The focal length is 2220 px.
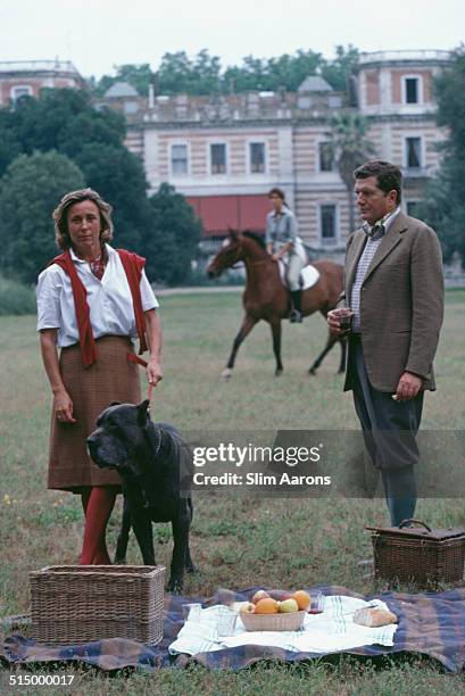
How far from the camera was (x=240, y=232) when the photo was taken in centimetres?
2882

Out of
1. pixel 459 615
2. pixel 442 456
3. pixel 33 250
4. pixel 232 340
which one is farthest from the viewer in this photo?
pixel 33 250

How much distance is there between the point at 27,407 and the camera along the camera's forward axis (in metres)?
23.7

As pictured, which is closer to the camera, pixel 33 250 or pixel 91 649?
pixel 91 649

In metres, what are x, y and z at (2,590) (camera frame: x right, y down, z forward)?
(-1.06, 1.12, 10.22)

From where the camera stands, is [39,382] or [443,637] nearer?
[443,637]

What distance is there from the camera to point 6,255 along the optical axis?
79.8 metres

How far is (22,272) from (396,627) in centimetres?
7033

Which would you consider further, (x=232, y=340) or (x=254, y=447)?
(x=232, y=340)

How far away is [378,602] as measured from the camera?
9.36 m

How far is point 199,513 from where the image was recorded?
1354 cm

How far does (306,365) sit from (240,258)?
2478mm

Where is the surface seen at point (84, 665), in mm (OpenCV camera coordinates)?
(-545, 1171, 8166)

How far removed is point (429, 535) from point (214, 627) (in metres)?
1.67

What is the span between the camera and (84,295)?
10.2 metres

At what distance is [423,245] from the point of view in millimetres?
10421

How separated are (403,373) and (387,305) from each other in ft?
1.12

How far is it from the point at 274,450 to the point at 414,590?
2.99 feet

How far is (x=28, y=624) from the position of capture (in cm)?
901

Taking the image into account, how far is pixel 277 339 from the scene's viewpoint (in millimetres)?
28272

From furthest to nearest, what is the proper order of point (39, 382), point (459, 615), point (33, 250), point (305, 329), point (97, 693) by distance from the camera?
point (33, 250), point (305, 329), point (39, 382), point (459, 615), point (97, 693)

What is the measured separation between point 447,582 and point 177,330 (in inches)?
1449

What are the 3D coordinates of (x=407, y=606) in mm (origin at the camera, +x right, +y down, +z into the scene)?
(741, 1095, 9382)
